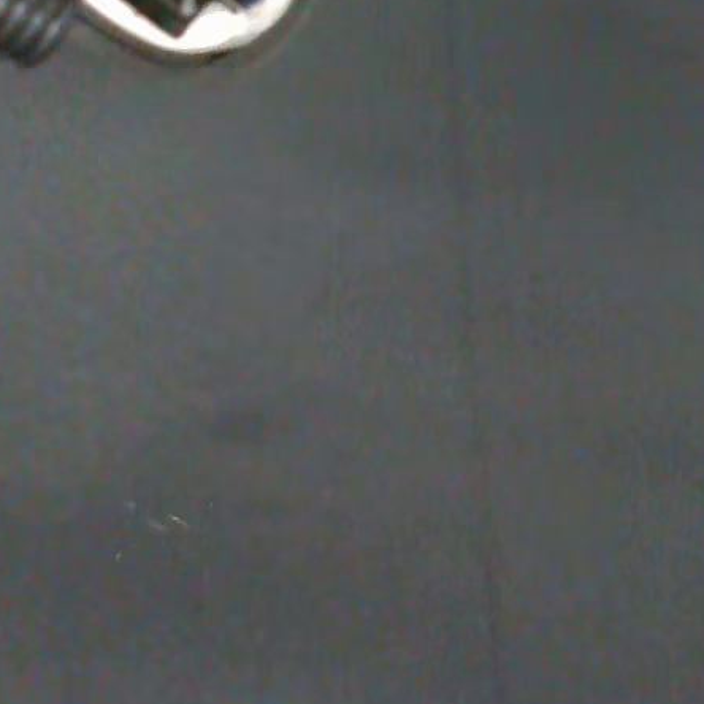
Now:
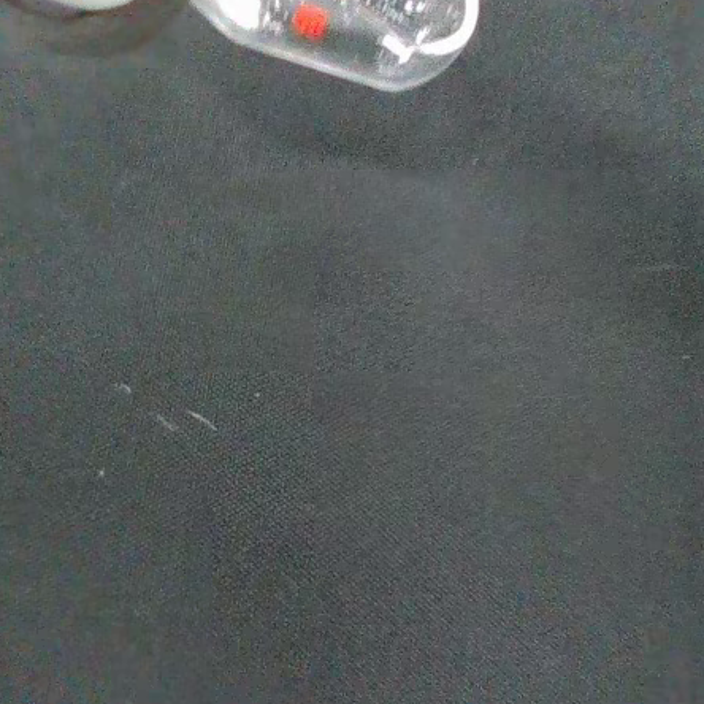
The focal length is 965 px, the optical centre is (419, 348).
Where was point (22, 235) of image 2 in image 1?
[62, 411]
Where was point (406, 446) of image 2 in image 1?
[310, 528]
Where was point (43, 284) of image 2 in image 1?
[76, 441]
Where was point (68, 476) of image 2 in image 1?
[99, 557]
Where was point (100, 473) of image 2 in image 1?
[119, 554]
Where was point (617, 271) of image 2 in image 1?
[439, 413]
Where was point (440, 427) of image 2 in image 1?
[330, 515]
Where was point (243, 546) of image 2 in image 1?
[210, 594]
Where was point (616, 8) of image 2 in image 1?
[431, 248]
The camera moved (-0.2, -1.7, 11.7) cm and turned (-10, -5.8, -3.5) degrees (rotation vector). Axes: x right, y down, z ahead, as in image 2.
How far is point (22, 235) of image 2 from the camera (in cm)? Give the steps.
In image 1: (62, 411)
Lens distortion: small
Without the rotation = (62, 411) rotated by (10, 5.8, 3.5) degrees = (170, 224)
Disparity in x = 170 - 22 = 148 px
Pixels from centre = 170 - 419 = -249 px
Depth = (focal length * move right - pixels from centre * move ahead) / disparity = (965 * (-0.2) - (-249) * 11.7) / 148 = (-193 - (-2913.3)) / 148 = 2720.3 / 148 = 18.4 cm
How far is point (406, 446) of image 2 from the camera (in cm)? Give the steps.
In image 1: (310, 528)
Lens distortion: small
Without the rotation = (310, 528) rotated by (10, 5.8, 3.5) degrees = (404, 353)
Disparity in y = 353 - 446 = -93 px
Pixels from centre = 353 - 348 = 5 px
Depth = (focal length * move down - pixels from centre * move ahead) / disparity = (965 * (-1.7) - 5 * 11.7) / (-93) = (-1640.5 - 58.5) / (-93) = -1699 / (-93) = 18.3 cm
